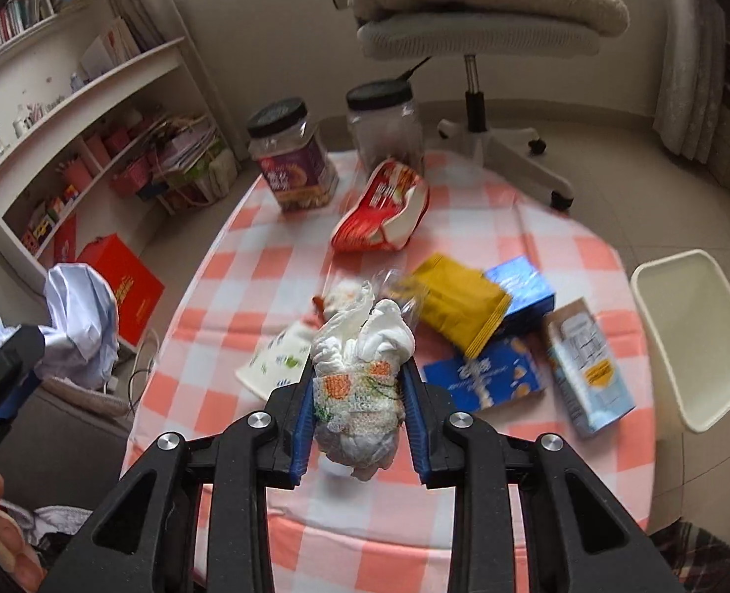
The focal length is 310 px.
Between the point at (453, 451) and the point at (389, 368), the one lying at greater depth is the point at (389, 368).
Between the point at (602, 257) and the point at (146, 102), the one lying at greater depth is the point at (146, 102).
Between the point at (481, 495) and the point at (384, 333), the one lying at greater depth is the point at (384, 333).
From where the picture was taken, the point at (125, 177) is about 91cm away.
The point at (125, 177) and the point at (389, 368) sit about 140cm from each other.
The distance of the point at (481, 495) from the point at (384, 333) is about 6cm.
